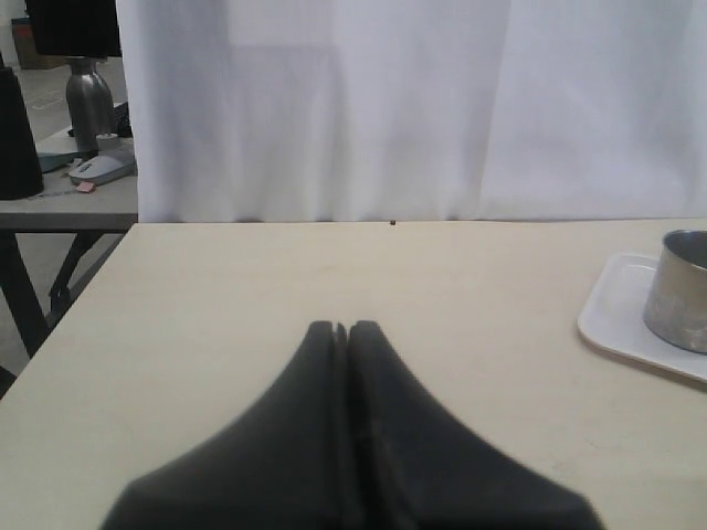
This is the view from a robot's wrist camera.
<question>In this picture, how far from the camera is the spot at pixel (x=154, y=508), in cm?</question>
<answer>5.0 centimetres</answer>
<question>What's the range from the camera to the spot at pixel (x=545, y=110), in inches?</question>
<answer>24.6 inches</answer>
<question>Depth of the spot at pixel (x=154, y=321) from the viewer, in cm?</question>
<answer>48.4 centimetres</answer>
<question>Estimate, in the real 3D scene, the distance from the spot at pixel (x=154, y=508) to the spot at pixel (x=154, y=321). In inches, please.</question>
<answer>18.3 inches</answer>
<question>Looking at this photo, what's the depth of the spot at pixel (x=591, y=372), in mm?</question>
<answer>431 millimetres</answer>
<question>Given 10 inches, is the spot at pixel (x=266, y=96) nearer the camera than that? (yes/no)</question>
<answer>No</answer>
